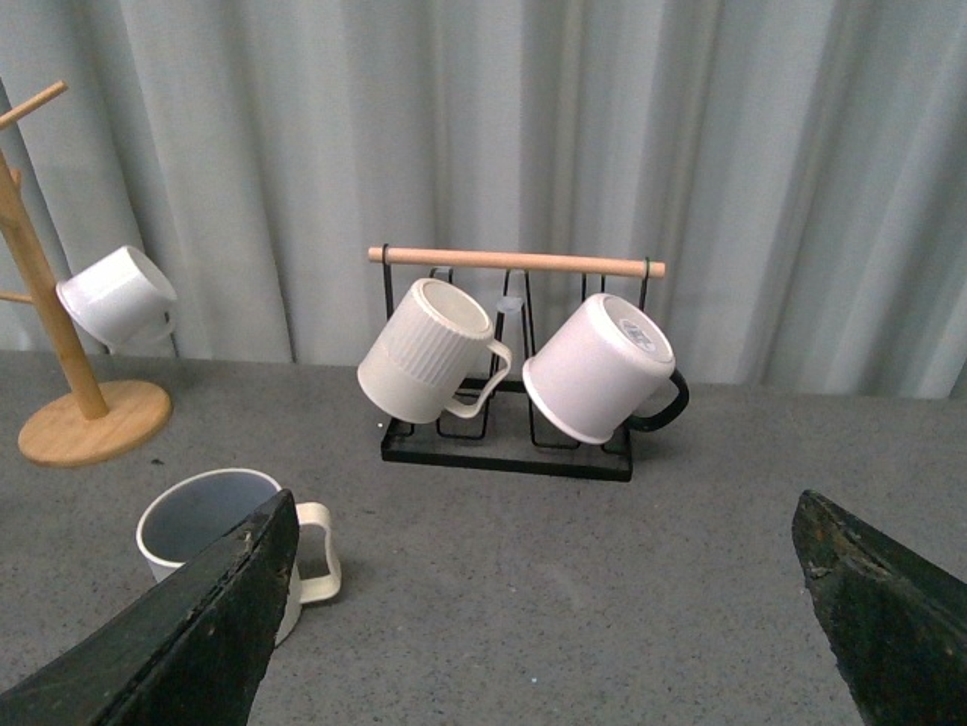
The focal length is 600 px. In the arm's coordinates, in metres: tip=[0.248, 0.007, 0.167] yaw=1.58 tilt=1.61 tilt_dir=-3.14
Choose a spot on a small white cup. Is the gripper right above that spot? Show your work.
Small white cup: pixel (609, 356)
Spot straight below the gripper: below the picture
Gap right in the picture ≈ 0.079 m
Gap up in the picture ≈ 0.314 m
Picture right, in the arm's axes = (cos(yaw), sin(yaw)) = (cos(1.58), sin(1.58)) = (-0.009, 1.000)
Picture up, in the arm's axes = (-sin(yaw), cos(yaw)) = (-1.000, -0.009)
Move = gap right × picture right + gap up × picture up = 0.079 × (-0.009, 1.000) + 0.314 × (-1.000, -0.009) = (-0.315, 0.076) m
Goal = tip + move = (0.248, 0.007) + (-0.315, 0.076) = (-0.067, 0.083) m
Distance to move = √((-0.315)² + 0.076²) = 0.324 m
Lined up (within 0.02 m)? 0.324 ≥ 0.02, so no
